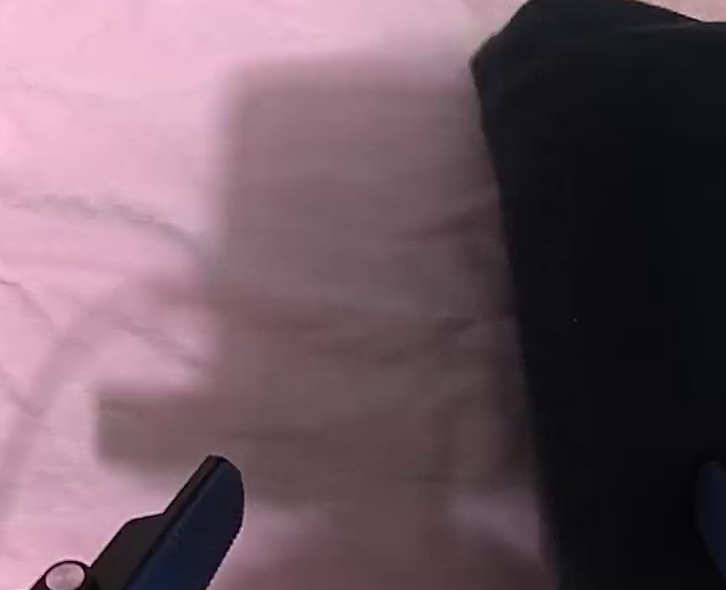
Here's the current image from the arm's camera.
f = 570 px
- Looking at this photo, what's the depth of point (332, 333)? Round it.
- It's roughly 0.16 metres from the lens.
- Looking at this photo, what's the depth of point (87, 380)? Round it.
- It's roughly 0.16 metres from the lens.
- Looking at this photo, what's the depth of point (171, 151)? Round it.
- It's roughly 0.17 metres from the lens.
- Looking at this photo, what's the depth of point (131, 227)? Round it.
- It's roughly 0.17 metres from the lens.
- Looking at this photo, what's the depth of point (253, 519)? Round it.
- It's roughly 0.15 metres from the lens.
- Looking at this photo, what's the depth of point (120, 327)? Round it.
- It's roughly 0.16 metres from the lens.
